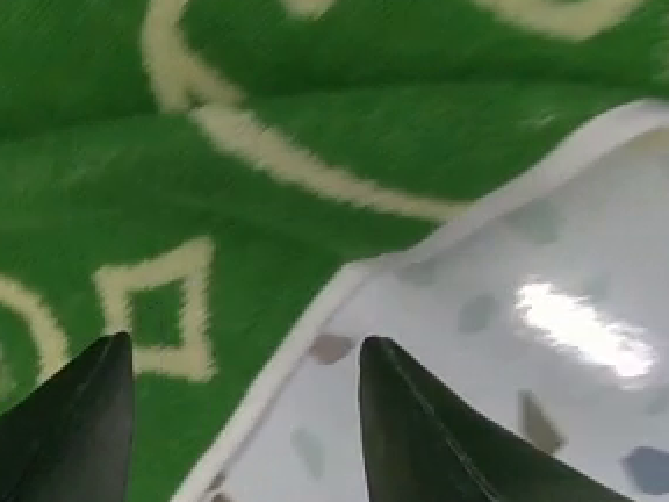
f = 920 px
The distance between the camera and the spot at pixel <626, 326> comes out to 21.3 centimetres.
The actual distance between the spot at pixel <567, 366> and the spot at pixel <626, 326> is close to 1.6 centimetres.
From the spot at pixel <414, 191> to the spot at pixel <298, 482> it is 9.1 centimetres.
